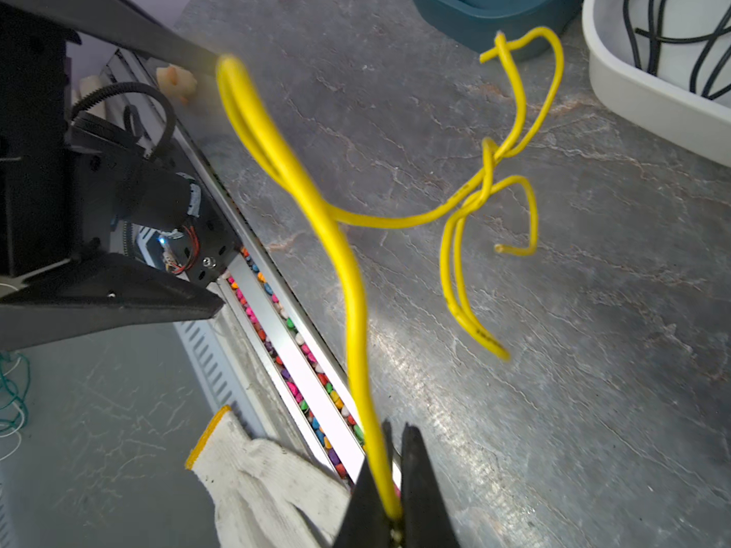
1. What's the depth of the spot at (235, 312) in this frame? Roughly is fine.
I'd estimate 38 cm.
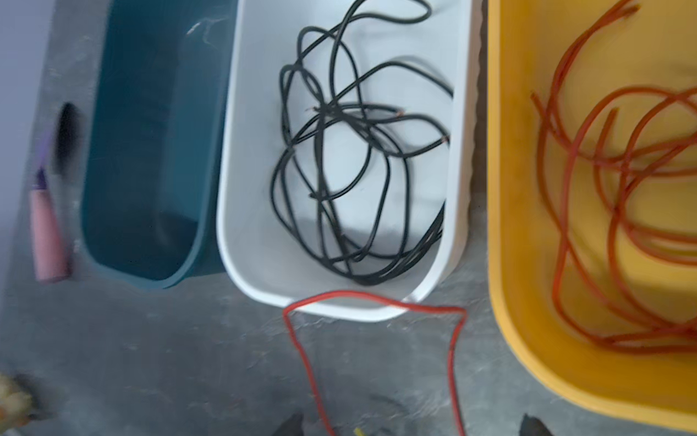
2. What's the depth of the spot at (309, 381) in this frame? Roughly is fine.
I'd estimate 29 cm.
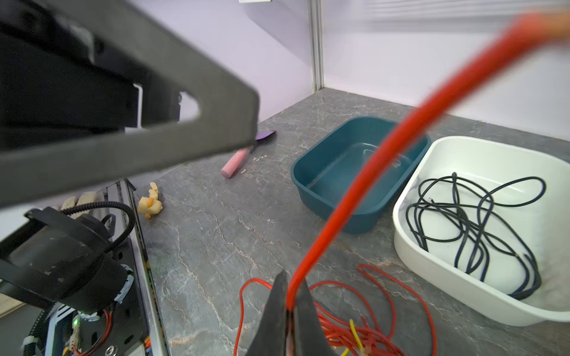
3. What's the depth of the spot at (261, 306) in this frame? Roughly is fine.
I'd estimate 26 cm.
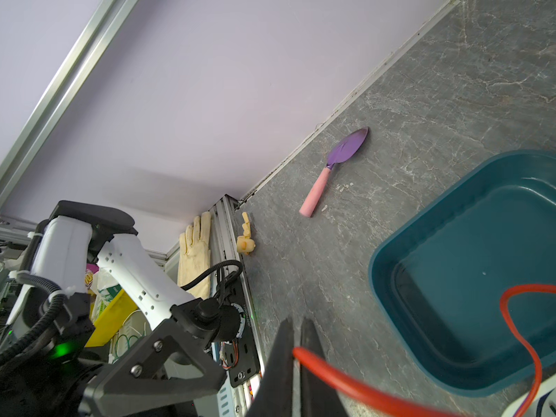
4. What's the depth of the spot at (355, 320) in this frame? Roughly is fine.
I'd estimate 36 cm.
